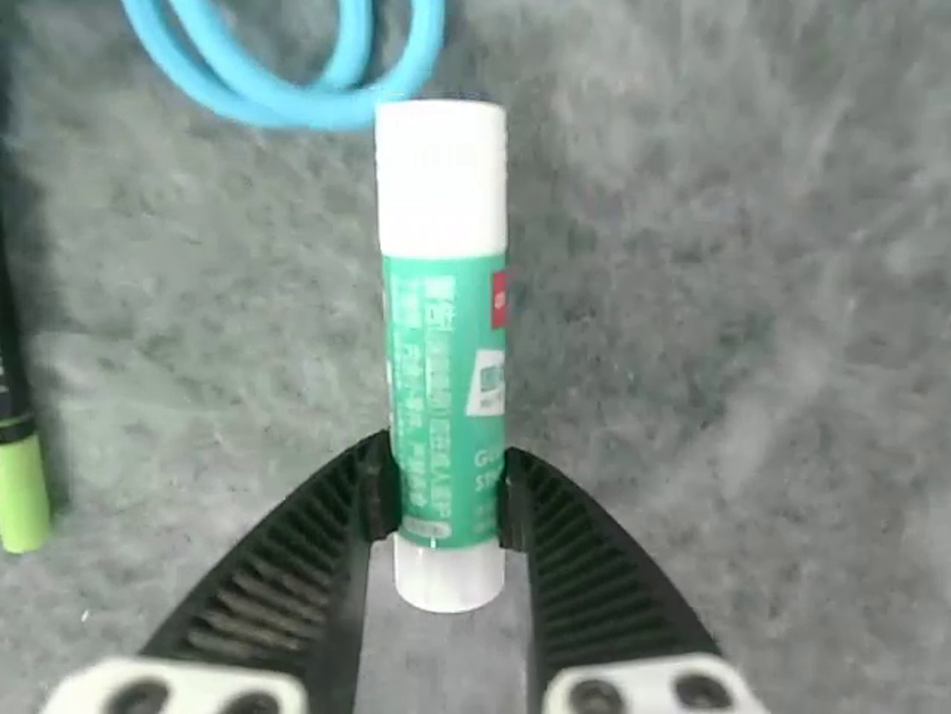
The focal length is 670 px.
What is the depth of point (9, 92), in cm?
12.2
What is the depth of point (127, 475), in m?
0.146
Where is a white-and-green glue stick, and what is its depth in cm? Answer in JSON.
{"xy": [442, 298], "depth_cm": 10.5}
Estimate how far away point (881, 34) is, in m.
0.117
